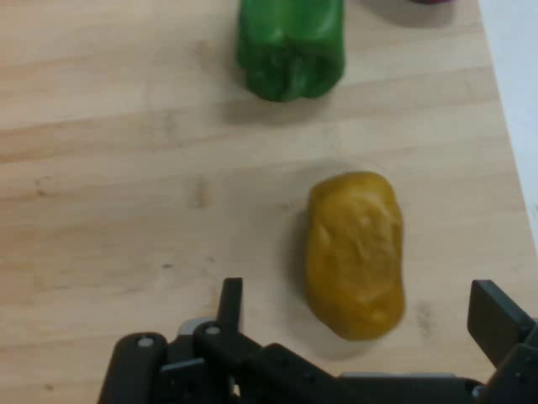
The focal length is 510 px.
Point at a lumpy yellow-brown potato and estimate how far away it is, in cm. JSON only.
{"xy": [355, 252], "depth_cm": 27.1}
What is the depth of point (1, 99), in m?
0.354
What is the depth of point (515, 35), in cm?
35.4
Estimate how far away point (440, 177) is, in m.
0.324
